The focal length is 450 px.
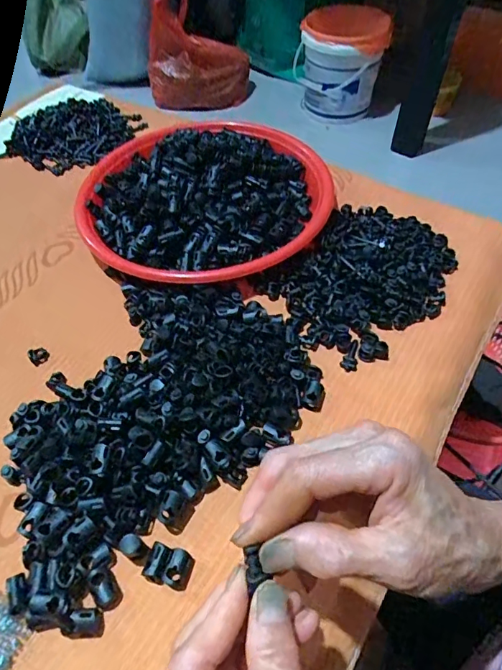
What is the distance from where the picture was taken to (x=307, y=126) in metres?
1.621

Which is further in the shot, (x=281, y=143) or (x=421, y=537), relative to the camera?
(x=281, y=143)

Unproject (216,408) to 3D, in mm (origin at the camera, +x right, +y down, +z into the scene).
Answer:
(-24, 50, 303)

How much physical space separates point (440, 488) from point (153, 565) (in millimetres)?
166

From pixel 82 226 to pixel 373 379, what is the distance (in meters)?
0.303

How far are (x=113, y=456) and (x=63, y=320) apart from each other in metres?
0.159

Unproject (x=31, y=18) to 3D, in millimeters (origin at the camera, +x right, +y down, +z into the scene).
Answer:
(-789, -1139, 1572)

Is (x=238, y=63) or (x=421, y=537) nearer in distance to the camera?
(x=421, y=537)

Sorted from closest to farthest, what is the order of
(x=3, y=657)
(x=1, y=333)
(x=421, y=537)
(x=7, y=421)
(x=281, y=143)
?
(x=421, y=537), (x=3, y=657), (x=7, y=421), (x=1, y=333), (x=281, y=143)

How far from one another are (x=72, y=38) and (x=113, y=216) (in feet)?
5.810

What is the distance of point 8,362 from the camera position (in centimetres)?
36.4

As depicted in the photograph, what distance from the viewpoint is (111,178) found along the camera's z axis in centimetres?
46.0

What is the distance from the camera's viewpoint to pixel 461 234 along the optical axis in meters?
0.428

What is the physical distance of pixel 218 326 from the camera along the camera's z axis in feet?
1.158

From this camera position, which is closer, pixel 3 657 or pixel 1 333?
pixel 3 657

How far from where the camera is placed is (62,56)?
178.6cm

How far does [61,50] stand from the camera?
5.822ft

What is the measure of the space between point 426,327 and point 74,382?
288mm

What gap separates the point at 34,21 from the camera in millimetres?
1580

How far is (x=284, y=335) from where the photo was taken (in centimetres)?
35.9

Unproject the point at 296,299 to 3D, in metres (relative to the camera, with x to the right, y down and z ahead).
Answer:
(0.039, -0.031, 0.385)

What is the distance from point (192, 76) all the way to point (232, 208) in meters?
1.235

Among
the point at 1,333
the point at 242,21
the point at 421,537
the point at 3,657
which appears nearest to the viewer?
the point at 421,537
